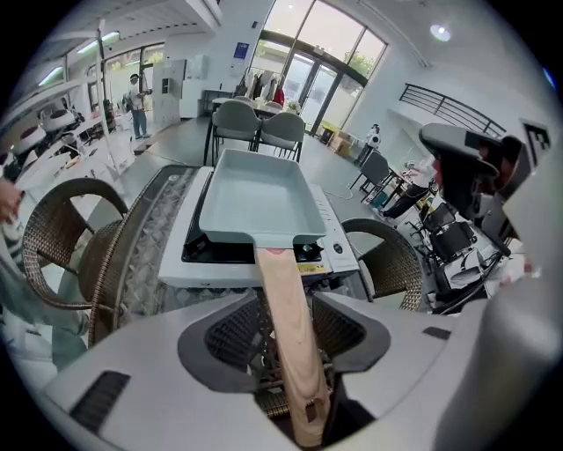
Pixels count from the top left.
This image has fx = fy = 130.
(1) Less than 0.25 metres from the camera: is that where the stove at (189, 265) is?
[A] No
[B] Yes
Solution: B
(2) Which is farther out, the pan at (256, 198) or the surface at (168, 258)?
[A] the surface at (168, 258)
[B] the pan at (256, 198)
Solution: B
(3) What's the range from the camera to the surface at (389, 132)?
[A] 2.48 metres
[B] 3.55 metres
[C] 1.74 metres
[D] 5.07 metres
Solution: B
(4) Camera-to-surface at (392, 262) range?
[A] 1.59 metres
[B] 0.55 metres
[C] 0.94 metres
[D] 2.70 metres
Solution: B
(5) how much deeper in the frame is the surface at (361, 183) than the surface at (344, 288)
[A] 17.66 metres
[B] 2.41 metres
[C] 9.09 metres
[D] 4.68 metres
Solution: B
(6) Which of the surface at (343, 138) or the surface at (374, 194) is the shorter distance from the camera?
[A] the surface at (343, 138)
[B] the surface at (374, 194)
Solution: B
